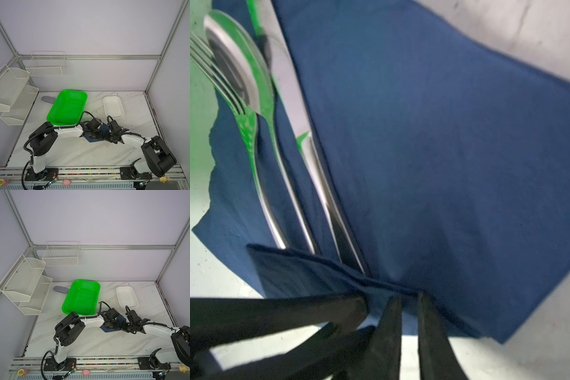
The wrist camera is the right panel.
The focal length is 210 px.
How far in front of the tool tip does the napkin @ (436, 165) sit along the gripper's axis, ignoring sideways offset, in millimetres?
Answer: 11mm
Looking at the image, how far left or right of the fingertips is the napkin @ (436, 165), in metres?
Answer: 0.012m to the right
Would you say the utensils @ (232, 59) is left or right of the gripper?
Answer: left
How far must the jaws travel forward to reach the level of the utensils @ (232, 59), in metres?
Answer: 0.057m
